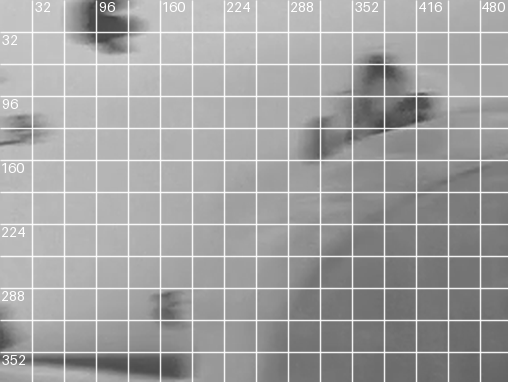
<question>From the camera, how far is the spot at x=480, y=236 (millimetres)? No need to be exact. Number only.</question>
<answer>321</answer>
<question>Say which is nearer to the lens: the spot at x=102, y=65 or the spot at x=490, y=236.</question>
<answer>spot at x=490, y=236</answer>
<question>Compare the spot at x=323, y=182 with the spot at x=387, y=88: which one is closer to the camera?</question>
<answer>spot at x=323, y=182</answer>
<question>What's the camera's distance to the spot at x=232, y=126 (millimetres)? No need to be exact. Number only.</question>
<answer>440</answer>
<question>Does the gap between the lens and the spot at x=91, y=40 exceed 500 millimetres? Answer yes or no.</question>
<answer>No.</answer>
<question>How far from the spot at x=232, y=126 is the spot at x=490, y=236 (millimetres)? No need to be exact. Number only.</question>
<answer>183</answer>
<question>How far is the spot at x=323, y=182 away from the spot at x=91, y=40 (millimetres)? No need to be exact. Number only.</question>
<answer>181</answer>
